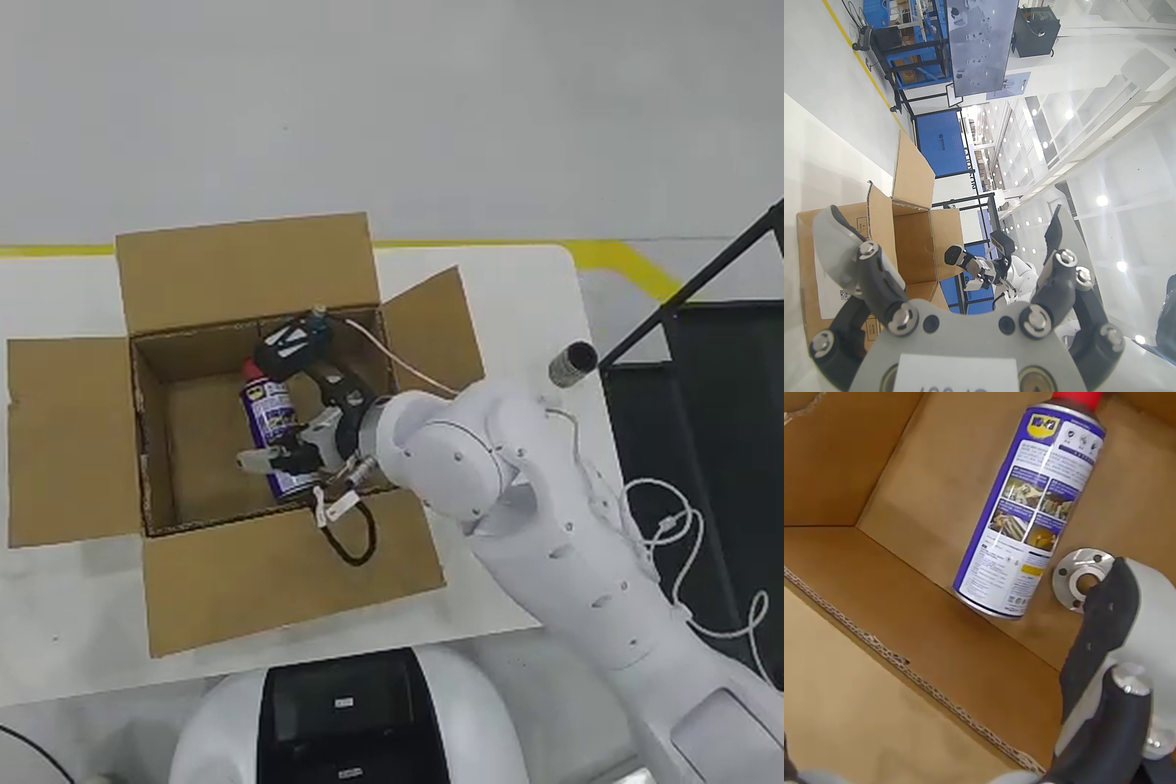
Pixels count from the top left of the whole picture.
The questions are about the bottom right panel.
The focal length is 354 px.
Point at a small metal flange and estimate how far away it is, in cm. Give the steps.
Position in the image: (1073, 570)
Edges: (1058, 601), (1097, 549)
Size in pixels = sqrt((1097 - 1058)^2 + (601 - 549)^2) = 65 px
True size ≈ 5.5 cm
Depth = focal length * true size / size in pixels = 354 * 5.5 / 65 = 30.0 cm
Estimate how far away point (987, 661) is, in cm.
26.6
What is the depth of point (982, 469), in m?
0.326
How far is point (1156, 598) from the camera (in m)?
0.086
